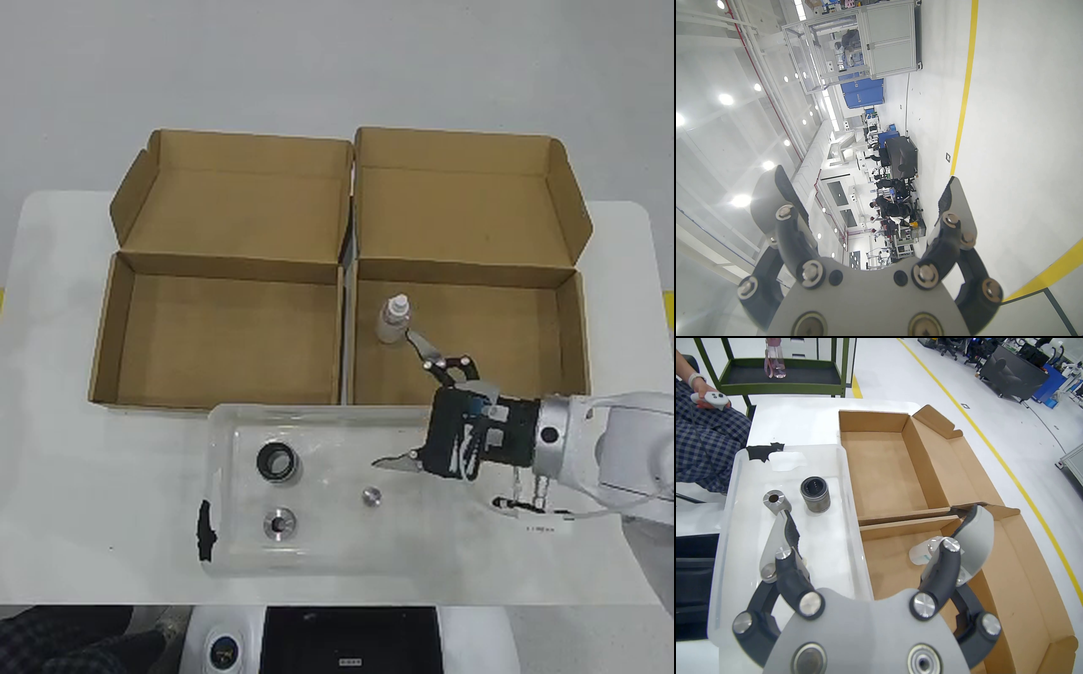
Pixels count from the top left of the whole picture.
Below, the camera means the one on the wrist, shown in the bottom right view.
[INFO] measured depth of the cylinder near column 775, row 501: 30 centimeters
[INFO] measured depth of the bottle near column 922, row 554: 26 centimeters
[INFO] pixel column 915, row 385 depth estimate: 206 centimeters
